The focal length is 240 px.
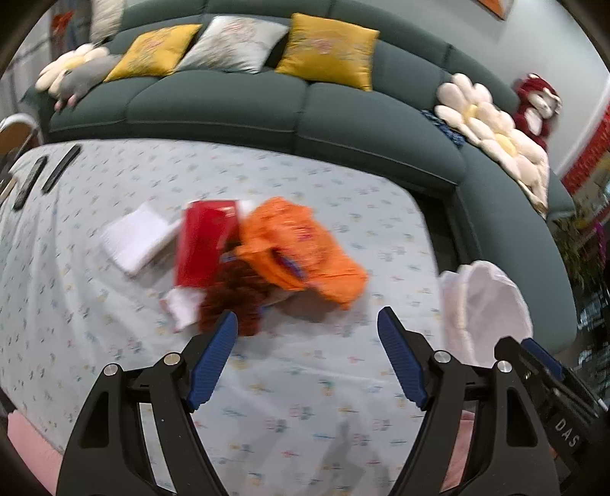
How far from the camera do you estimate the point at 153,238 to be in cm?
26.1

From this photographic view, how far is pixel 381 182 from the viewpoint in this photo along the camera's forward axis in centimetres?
43.6

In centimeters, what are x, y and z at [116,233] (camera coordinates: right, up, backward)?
(-25.4, 1.9, -23.9)

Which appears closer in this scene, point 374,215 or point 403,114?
point 374,215

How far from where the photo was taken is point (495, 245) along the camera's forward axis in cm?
56.6

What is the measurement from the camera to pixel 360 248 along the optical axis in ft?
1.084

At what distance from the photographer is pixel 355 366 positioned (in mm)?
238

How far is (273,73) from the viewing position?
2.641 feet

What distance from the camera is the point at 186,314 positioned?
0.209 m

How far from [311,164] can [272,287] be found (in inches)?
10.84

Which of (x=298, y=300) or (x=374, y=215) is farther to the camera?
(x=374, y=215)

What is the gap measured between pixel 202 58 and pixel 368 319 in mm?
1142

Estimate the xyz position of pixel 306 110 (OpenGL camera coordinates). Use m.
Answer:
(0.001, 0.465, -0.697)

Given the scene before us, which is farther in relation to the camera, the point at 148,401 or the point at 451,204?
the point at 451,204

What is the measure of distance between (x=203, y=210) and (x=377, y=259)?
23.8 cm

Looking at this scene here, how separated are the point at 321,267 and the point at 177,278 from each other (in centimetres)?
15.6

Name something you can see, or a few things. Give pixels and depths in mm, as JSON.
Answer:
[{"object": "low table", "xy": [343, 214], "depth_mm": 363}, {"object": "flat red packet", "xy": [204, 244], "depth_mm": 223}, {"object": "crumpled orange plastic bag", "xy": [301, 248], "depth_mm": 243}, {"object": "white folded paper", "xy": [137, 239], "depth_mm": 251}, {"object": "dark green sofa", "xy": [236, 103], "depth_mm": 656}]

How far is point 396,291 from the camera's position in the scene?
30.4cm
